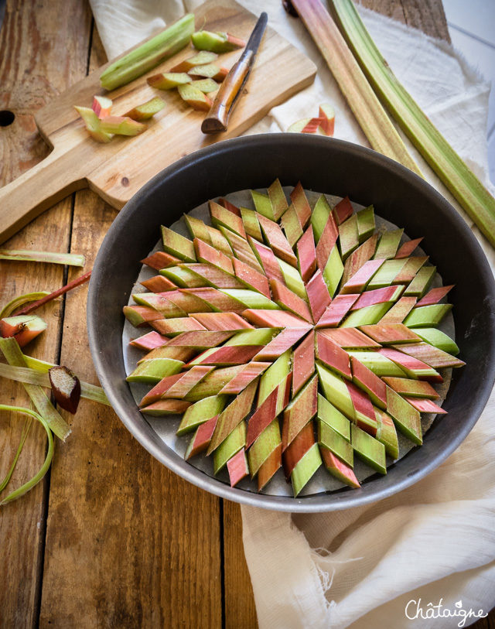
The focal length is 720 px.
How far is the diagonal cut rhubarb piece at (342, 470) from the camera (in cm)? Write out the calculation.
Opposite edges: (320, 452), (359, 486)
Actual size ≈ 3.3 cm
Apparent size = √((359 - 320)² + (486 - 452)²) = 52 px
Depth = focal length × actual size / apparent size = 720 × 3.3 / 52 = 45.7 cm
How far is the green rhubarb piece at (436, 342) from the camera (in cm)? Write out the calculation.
Opposite edges: (414, 329), (459, 352)
Actual size ≈ 3.5 cm
Apparent size = √((459 - 414)² + (352 - 329)²) = 51 px
Depth = focal length × actual size / apparent size = 720 × 3.5 / 51 = 49.4 cm
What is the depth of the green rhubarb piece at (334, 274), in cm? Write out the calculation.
Opposite edges: (335, 245), (331, 298)
Actual size ≈ 3.8 cm
Apparent size = √((335 - 331)² + (298 - 245)²) = 53 px
Depth = focal length × actual size / apparent size = 720 × 3.8 / 53 = 51.6 cm
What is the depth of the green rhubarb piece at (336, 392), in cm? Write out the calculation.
Opposite edges: (316, 364), (354, 421)
Actual size ≈ 4.6 cm
Apparent size = √((354 - 316)² + (421 - 364)²) = 69 px
Depth = focal length × actual size / apparent size = 720 × 4.6 / 69 = 48.0 cm
